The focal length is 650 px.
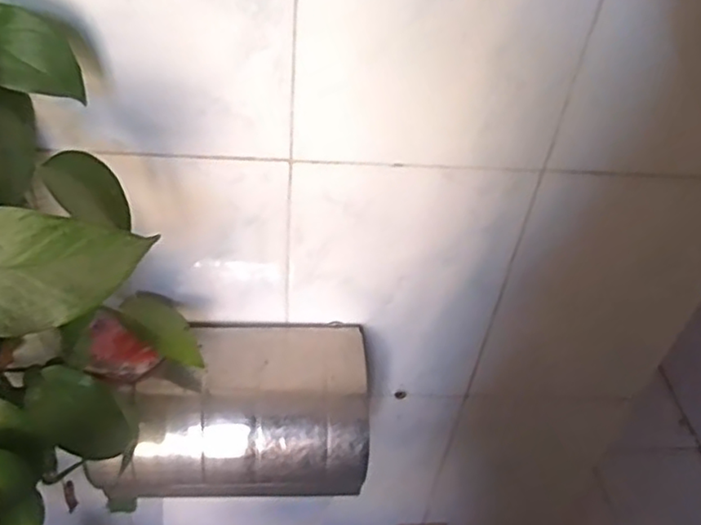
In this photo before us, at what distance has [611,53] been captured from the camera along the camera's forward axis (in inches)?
17.72

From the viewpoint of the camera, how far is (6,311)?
31.4cm

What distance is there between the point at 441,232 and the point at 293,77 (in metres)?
0.187

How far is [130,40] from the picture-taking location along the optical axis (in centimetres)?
43.1

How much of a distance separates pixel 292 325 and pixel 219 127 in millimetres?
218

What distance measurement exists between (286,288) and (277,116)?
0.571 feet

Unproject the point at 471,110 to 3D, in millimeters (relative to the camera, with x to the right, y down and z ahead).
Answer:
(89, -112, 479)

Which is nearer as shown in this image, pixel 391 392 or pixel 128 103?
pixel 128 103

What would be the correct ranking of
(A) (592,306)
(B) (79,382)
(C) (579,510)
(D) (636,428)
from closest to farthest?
1. (B) (79,382)
2. (A) (592,306)
3. (C) (579,510)
4. (D) (636,428)

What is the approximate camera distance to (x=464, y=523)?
89.7 centimetres

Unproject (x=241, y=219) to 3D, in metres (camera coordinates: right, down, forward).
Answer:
(-0.088, -0.035, 0.532)

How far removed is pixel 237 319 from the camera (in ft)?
2.002

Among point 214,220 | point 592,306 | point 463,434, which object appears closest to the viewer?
point 214,220

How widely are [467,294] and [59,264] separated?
0.386 metres

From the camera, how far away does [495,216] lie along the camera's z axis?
21.58 inches

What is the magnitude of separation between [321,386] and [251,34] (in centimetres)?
30.1

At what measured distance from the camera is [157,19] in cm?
42.3

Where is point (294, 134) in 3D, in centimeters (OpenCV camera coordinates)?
(-4.2, -9.5, 48.7)

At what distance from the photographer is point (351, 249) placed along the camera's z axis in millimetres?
564

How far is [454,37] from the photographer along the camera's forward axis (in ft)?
1.447

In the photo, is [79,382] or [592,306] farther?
[592,306]

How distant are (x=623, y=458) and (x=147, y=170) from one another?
53.19 inches

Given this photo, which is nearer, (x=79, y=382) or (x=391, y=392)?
(x=79, y=382)
